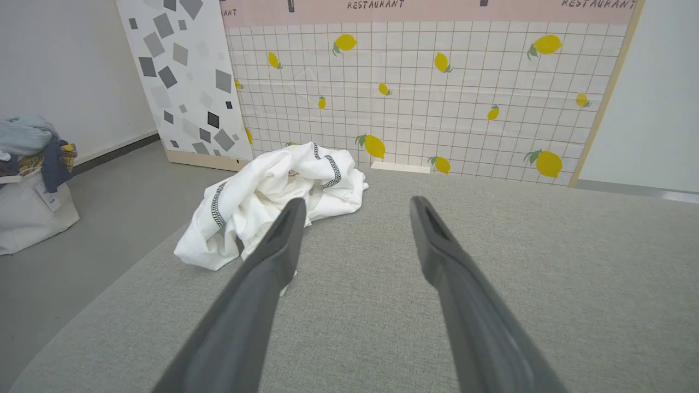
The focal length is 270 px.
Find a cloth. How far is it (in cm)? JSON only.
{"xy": [246, 200], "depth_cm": 29.8}
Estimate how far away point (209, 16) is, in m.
0.958
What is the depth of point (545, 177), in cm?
88.9
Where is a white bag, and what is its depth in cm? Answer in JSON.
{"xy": [52, 208], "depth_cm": 91.9}
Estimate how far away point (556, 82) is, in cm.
75.6
